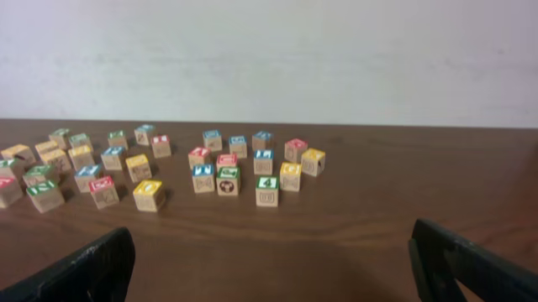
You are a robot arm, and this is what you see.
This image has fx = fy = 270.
TCP lateral offset to the block at (44, 192) = 300mm to the left.
the cube at (267, 183) distance from fingertips = 281mm.
fingertips to the block at (44, 192) along approach axis = 232mm.
